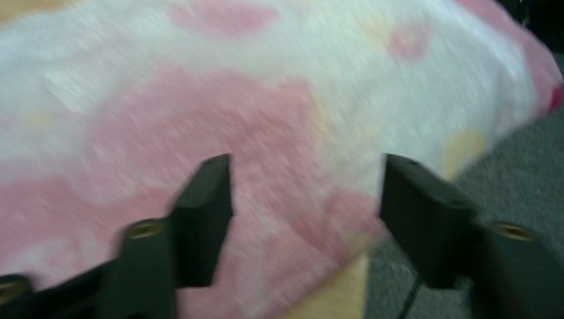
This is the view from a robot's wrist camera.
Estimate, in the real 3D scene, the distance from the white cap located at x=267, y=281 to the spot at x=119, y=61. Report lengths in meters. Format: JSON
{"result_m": null}

